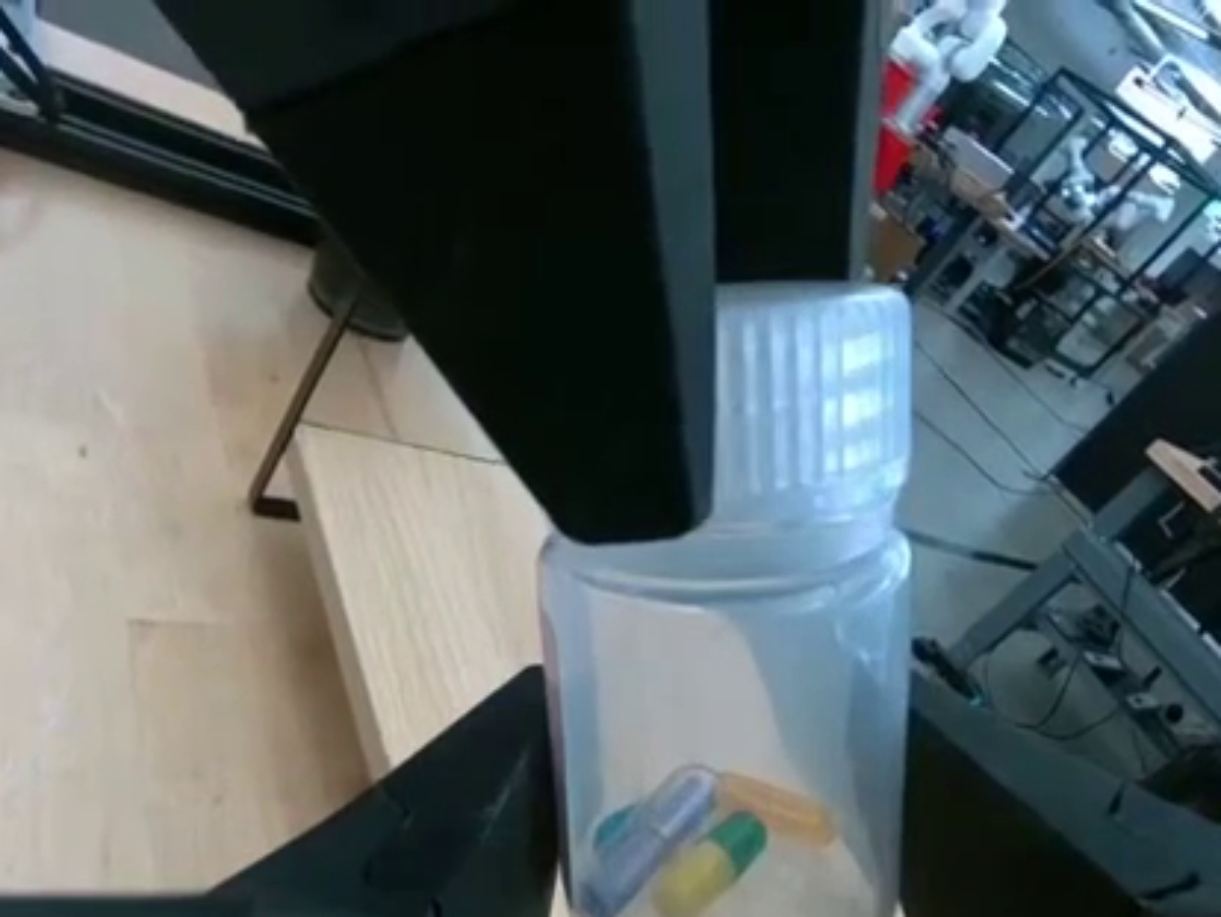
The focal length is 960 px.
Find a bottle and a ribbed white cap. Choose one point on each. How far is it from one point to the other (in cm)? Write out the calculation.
Bottle: pixel (721, 632), depth ≈ 7.9 cm
Ribbed white cap: pixel (812, 337), depth ≈ 7.5 cm
Difference in the image plane ≈ 2.5 cm
Depth difference = 7.9 - 7.5 = 0.4 cm
Straight-line distance = sqrt(difference in the image plane^2 + depth difference^2) = sqrt(2.5^2 + 0.4^2) = 2.5 cm
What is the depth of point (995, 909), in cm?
7.4
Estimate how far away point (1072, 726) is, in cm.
272.7
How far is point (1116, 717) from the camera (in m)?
2.673
